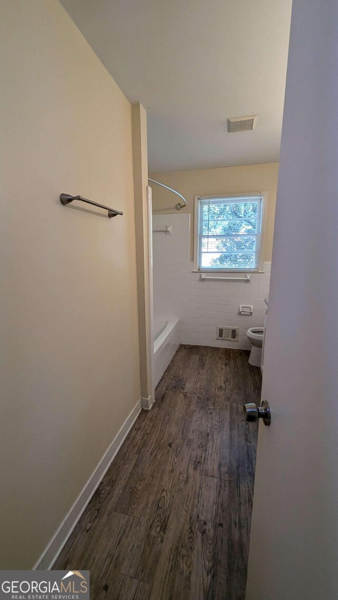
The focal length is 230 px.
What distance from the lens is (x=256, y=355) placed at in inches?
111

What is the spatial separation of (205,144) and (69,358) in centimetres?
234

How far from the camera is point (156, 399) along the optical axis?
219cm

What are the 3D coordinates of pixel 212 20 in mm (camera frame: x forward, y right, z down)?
(1056, 200, -1304)

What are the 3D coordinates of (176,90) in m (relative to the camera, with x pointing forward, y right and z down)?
(1.49, 0.05, -1.38)

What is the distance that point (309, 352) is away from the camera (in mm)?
427

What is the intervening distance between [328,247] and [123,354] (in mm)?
1494

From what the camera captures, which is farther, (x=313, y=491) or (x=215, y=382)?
(x=215, y=382)

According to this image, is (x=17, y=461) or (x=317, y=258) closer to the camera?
(x=317, y=258)

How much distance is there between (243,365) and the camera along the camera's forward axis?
286 cm

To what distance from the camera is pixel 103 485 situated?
4.52 ft

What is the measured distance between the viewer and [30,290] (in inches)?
34.4

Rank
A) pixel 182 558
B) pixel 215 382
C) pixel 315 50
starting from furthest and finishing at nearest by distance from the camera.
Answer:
pixel 215 382 > pixel 182 558 > pixel 315 50

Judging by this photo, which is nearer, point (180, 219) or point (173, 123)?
point (173, 123)

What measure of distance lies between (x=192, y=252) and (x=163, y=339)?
4.38ft

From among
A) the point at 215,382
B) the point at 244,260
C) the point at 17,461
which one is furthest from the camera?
the point at 244,260

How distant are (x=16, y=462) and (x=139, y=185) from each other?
172 centimetres

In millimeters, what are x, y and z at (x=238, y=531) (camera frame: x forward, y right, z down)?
(1144, 350, 1170)

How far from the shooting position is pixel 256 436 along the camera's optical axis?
1.78 metres

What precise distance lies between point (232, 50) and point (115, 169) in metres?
0.87

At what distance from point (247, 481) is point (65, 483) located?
3.46ft

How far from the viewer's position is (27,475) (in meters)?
0.89

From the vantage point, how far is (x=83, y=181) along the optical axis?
115 centimetres
